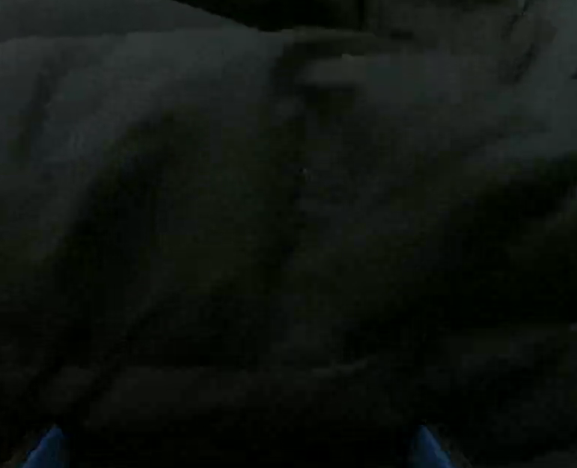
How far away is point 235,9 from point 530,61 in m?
0.12

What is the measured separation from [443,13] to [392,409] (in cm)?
16.4

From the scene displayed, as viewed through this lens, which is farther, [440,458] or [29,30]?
[29,30]

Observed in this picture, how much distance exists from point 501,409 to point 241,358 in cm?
6.7

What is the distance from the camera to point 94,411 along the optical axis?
0.09m

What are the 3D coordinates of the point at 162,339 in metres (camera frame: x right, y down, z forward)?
(-0.027, 0.022, 0.094)

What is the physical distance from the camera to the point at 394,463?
4.24 inches

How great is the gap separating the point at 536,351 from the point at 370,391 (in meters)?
0.04

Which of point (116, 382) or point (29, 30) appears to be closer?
point (116, 382)

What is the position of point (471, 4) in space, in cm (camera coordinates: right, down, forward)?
(8.2, -10.4, 17.6)

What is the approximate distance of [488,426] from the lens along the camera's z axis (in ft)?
0.34

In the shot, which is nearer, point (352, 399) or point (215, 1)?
point (352, 399)

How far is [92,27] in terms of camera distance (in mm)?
142

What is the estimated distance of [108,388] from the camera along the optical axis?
0.09 meters

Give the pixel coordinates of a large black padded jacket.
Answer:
(247,167)

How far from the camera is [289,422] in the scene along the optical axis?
3.75 inches

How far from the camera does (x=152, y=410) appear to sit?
92 millimetres

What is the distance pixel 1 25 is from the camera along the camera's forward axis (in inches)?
5.36
